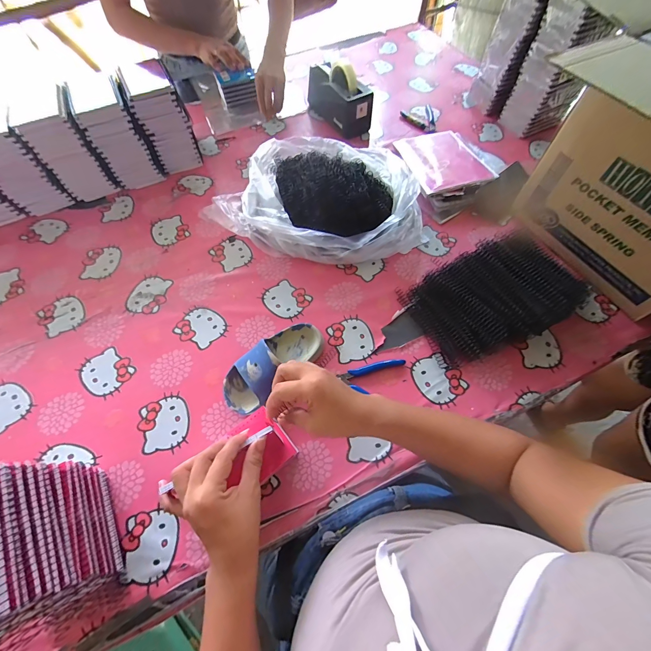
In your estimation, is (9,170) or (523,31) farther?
(523,31)

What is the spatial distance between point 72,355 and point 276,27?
0.91 metres

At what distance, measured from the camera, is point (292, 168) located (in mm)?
621

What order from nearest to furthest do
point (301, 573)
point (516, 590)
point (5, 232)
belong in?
point (516, 590) → point (301, 573) → point (5, 232)

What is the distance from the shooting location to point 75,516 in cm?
35.2

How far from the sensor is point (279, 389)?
1.094 feet

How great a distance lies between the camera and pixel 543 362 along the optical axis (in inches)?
19.71

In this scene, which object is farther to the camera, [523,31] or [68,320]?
[523,31]

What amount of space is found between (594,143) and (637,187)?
9.9 centimetres

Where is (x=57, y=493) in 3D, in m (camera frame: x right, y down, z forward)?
(-0.301, 0.189, 0.349)

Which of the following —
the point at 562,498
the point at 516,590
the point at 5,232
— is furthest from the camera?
the point at 5,232

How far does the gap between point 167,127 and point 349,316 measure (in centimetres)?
56.4

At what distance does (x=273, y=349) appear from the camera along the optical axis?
19.92 inches

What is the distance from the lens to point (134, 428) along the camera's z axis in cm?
46.9

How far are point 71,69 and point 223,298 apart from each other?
141.7cm

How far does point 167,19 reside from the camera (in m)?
0.92

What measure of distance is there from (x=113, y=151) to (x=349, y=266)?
0.54 metres

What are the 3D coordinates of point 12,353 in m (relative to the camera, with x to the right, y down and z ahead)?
(-0.537, 0.048, 0.532)

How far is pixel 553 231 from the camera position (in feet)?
1.92

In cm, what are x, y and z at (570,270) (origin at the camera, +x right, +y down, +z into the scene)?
(46.4, -10.4, 58.8)

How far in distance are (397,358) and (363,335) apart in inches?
2.73

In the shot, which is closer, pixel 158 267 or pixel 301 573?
pixel 301 573

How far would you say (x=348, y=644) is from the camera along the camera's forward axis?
0.655ft
